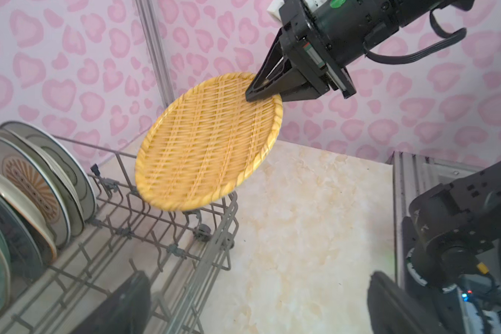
end effector lateral offset to the round yellow woven-look plate at column 210, row 139 = Left by 1.9 in
forward gap from the gripper tips along the tool axis to the round yellow woven-look plate at column 210, row 139 = 7.7 in
